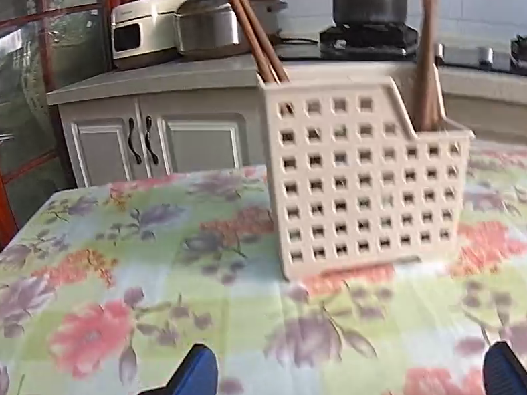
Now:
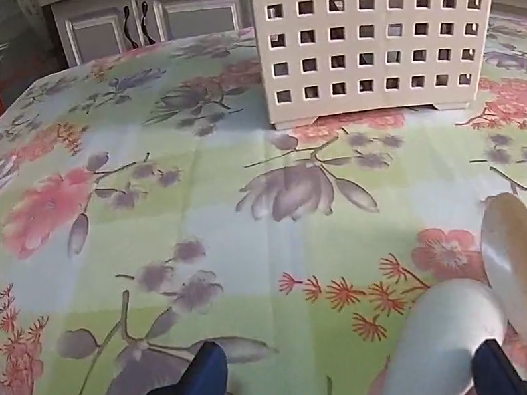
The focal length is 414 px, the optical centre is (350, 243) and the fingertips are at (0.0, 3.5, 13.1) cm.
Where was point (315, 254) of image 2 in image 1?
[331, 393]
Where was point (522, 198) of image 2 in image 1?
[490, 339]
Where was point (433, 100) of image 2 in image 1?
[418, 253]
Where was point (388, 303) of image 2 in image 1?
out of view
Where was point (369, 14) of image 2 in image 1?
[366, 189]
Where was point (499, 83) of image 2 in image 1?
[475, 227]
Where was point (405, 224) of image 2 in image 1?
[398, 366]
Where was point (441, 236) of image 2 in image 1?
[425, 374]
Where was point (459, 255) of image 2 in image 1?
[439, 389]
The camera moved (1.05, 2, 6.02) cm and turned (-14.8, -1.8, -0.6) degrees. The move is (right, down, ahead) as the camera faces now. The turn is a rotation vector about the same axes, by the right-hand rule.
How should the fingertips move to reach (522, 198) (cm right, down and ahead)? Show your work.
Match in image 1: (490, 339)
Lens distortion: too large to triangulate
Estimated depth: about 20.3 cm
Right of the camera: about 9.0 cm
Down from the camera: about -2.3 cm
From the fingertips = (right, down, depth) - fingertips = (9.0, -2.3, 20.3) - (0.0, 3.5, 13.1) = (9.0, -5.8, 7.2) cm
Between the fingers? no
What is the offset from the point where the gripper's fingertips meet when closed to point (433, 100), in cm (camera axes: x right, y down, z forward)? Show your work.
Match in image 1: (418, 253)
Lens distortion: too large to triangulate
Estimated depth: about 25.9 cm
Right of the camera: about 5.5 cm
Down from the camera: about -9.5 cm
From the fingertips = (right, down, depth) - fingertips = (5.5, -9.5, 25.9) - (0.0, 3.5, 13.1) = (5.5, -13.0, 12.8) cm
Between the fingers? no
